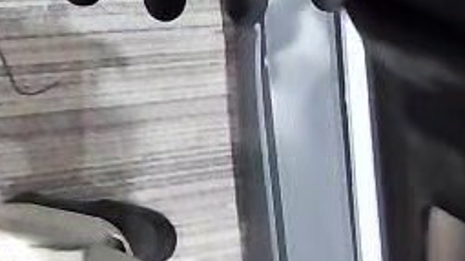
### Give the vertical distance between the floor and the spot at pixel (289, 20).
Approx. 128 mm

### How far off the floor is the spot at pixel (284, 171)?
Approx. 128 mm

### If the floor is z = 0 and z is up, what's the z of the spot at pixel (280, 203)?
Approx. 127 mm

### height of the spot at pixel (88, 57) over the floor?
Approx. 0 mm

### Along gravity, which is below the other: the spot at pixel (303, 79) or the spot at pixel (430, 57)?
The spot at pixel (303, 79)

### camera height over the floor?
Approx. 623 mm

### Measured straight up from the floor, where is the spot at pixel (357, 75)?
Approx. 144 mm

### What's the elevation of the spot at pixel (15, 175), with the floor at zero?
Approx. 0 mm

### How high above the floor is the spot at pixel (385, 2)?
Approx. 564 mm

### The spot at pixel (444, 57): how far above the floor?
Approx. 569 mm

